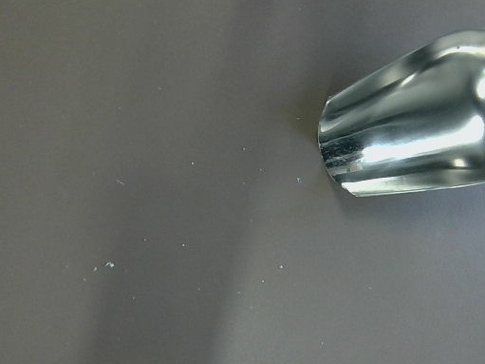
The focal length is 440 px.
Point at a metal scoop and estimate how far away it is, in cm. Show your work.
Location: (437, 115)
Edge pixels: (451, 33), (476, 183)
Span in pixels = sqrt((476 - 451)^2 + (183 - 33)^2) = 152 px
Physical span ≈ 9.8 cm
Depth = focal length * physical span / span in pixels = 440 * 9.8 / 152 = 28.4 cm
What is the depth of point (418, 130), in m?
0.292
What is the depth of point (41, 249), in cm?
30.5
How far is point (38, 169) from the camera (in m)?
0.305
